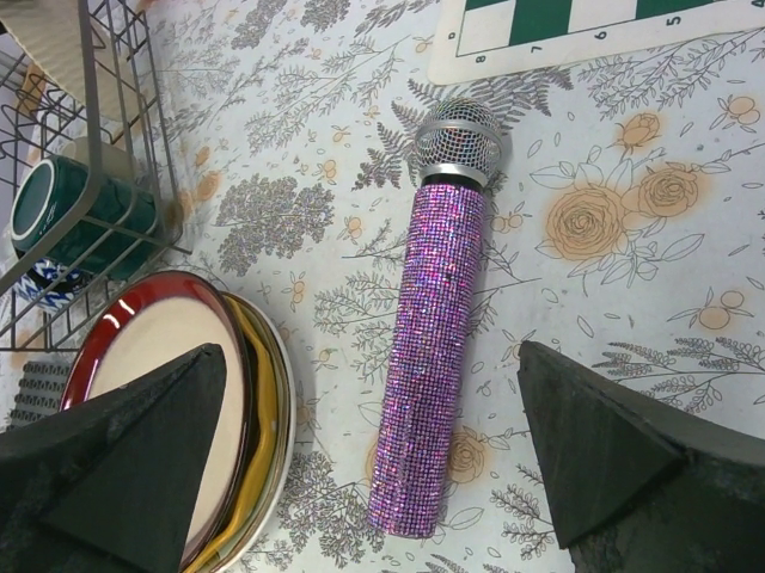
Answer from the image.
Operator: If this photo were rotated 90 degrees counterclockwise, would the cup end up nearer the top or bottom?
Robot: bottom
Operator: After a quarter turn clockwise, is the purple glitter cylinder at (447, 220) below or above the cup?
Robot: below
